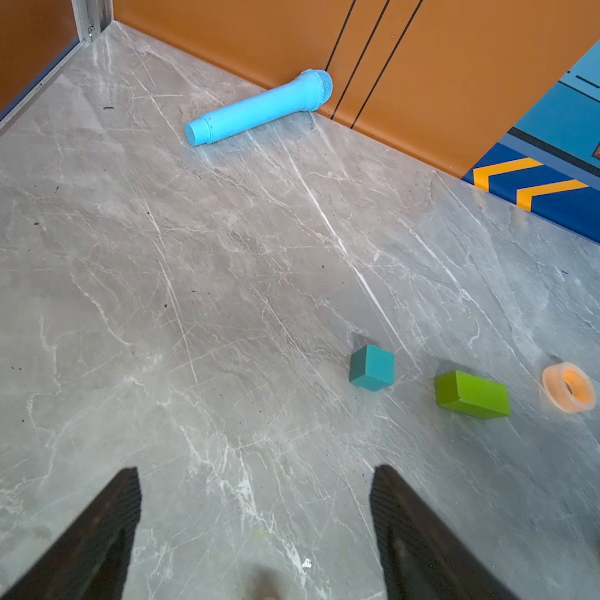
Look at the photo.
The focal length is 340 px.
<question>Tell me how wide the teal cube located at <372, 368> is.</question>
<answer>41 millimeters</answer>
